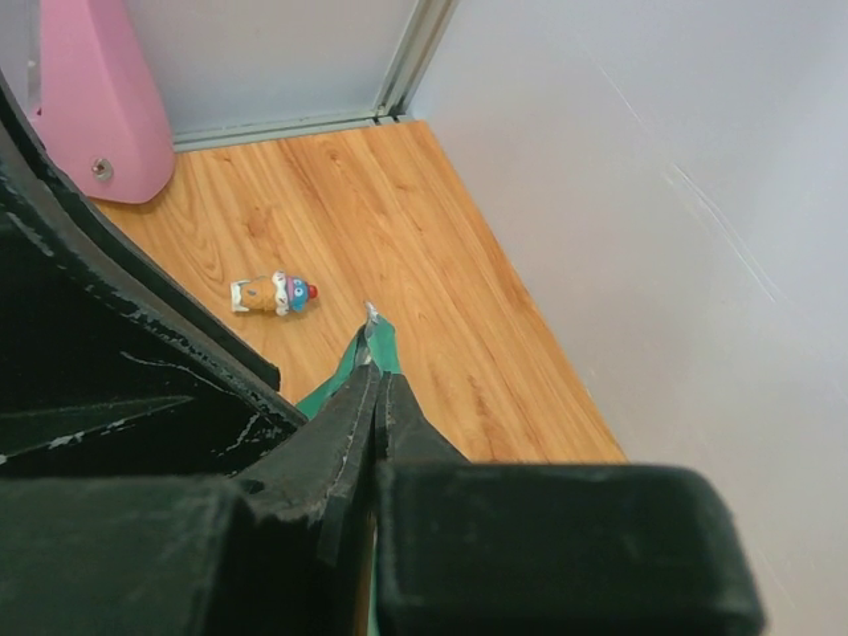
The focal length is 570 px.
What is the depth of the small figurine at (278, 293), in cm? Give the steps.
True size ≈ 7.5 cm
Edges: (232, 305), (312, 285)
Size in pixels = sqrt((312 - 232)^2 + (305 - 285)^2) = 82 px
Depth = focal length * true size / size in pixels = 570 * 7.5 / 82 = 52.1 cm
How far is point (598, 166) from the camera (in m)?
0.550
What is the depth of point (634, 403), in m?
0.593
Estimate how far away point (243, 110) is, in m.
0.662
